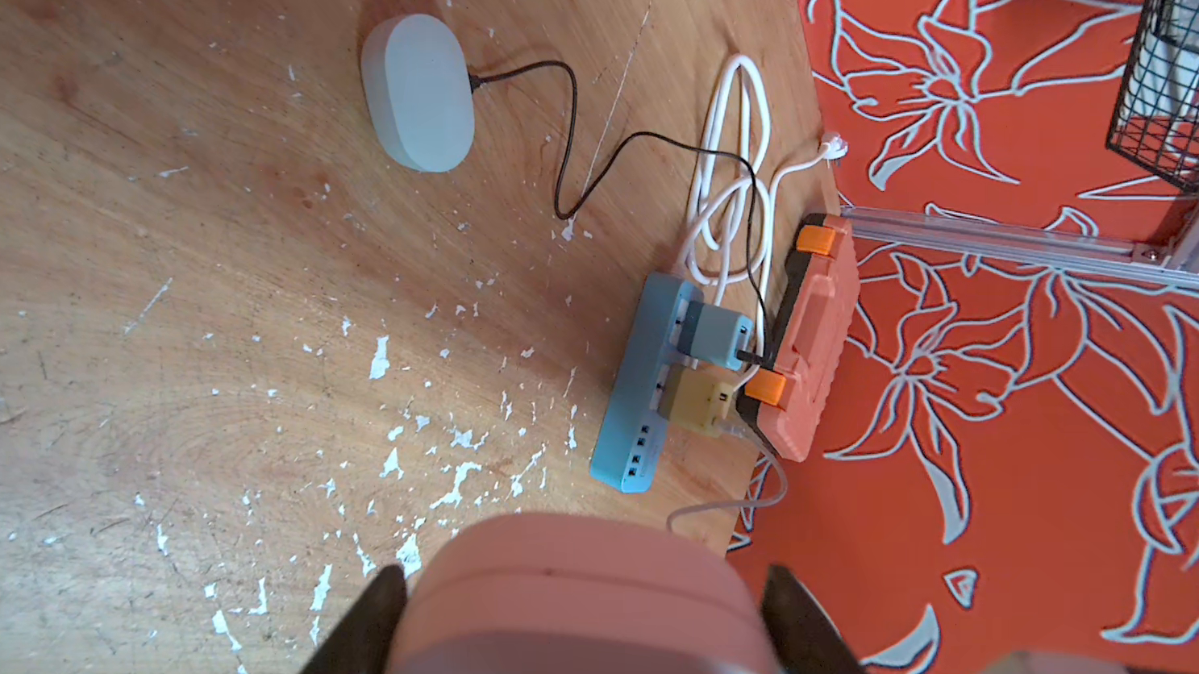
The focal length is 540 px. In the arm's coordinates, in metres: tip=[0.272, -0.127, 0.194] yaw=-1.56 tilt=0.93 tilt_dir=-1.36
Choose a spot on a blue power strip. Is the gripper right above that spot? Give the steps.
Blue power strip: pixel (630, 442)
Going straight down, the gripper lands at: (198, 342)
Gap right in the picture ~ 0.242 m
Gap up in the picture ~ -0.150 m
Picture right, in the arm's axes = (cos(yaw), sin(yaw)) = (cos(-1.56), sin(-1.56)) = (0.011, -1.000)
Picture up, in the arm's axes = (-sin(yaw), cos(yaw)) = (1.000, 0.011)
Move = gap right * picture right + gap up * picture up = 0.242 * (0.011, -1.000) + (-0.150) * (1.000, 0.011) = (-0.147, -0.244) m
New position = tip + move = (0.272, -0.127) + (-0.147, -0.244) = (0.125, -0.371) m
Distance to move = sqrt((-0.147)**2 + (-0.244)**2) = 0.285 m
Lined up (within 0.02 m)? 0.285 >= 0.02, so no
